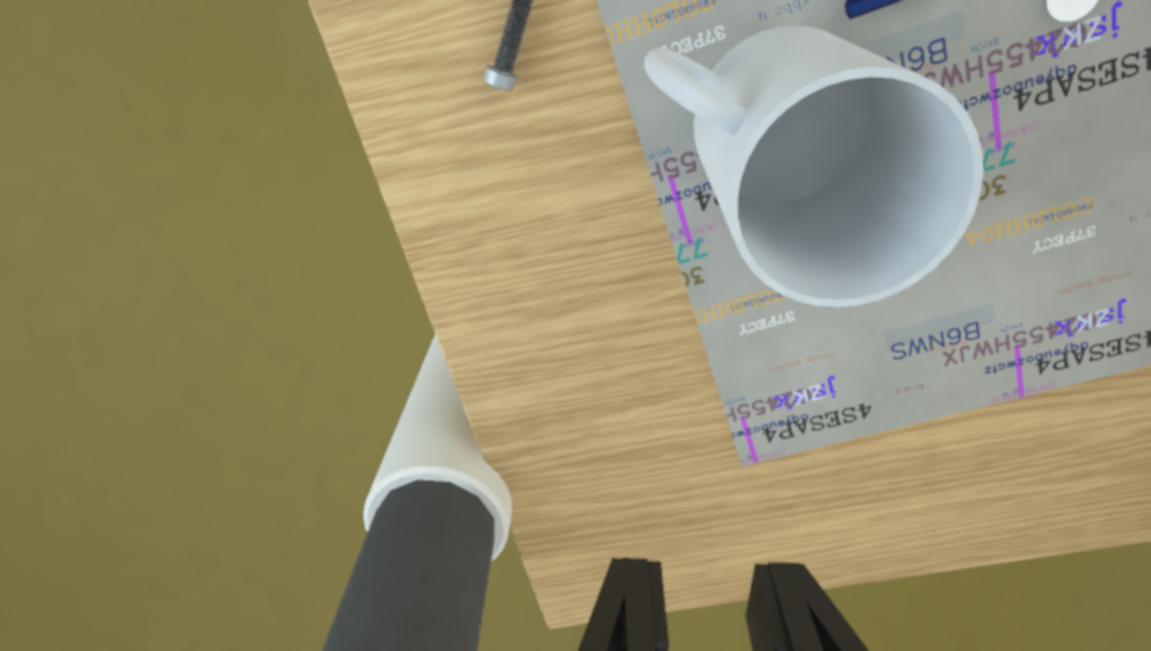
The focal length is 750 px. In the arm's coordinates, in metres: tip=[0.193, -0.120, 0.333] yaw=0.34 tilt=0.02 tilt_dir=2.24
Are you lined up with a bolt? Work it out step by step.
Bolt: at (509, 48)
Spot straight below the gripper: (633, 125)
Offset right in the image ≈ -0.058 m
Offset up in the image ≈ 0.036 m
Image right, in the arm's axes = (cos(yaw), sin(yaw)) = (cos(0.34), sin(0.34)) = (0.943, 0.333)
Image up, in the arm's axes = (-sin(yaw), cos(yaw)) = (-0.333, 0.943)
Move = offset right · image right + offset up · image up = -0.058 · (0.943, 0.333) + 0.036 · (-0.333, 0.943) = (-0.067, 0.015) m
New position = tip + move = (0.193, -0.120) + (-0.067, 0.015) = (0.126, -0.105) m
Length of the move = √((-0.067)² + 0.015²) = 0.069 m
Lined up (within 0.02 m)? 0.069 ≥ 0.02, so no
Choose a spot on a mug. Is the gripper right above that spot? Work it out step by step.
Mug: at (829, 162)
Spot straight below the gripper: (633, 125)
Offset right in the image ≈ 0.096 m
Offset up in the image ≈ -0.014 m
Image right, in the arm's axes = (cos(yaw), sin(yaw)) = (cos(0.34), sin(0.34)) = (0.943, 0.333)
Image up, in the arm's axes = (-sin(yaw), cos(yaw)) = (-0.333, 0.943)
Move = offset right · image right + offset up · image up = 0.096 · (0.943, 0.333) + (-0.014) · (-0.333, 0.943) = (0.095, 0.019) m
New position = tip + move = (0.193, -0.120) + (0.095, 0.019) = (0.288, -0.101) m
Length of the move = √(0.095² + 0.019²) = 0.097 m
Lined up (within 0.02 m)? 0.097 ≥ 0.02, so no
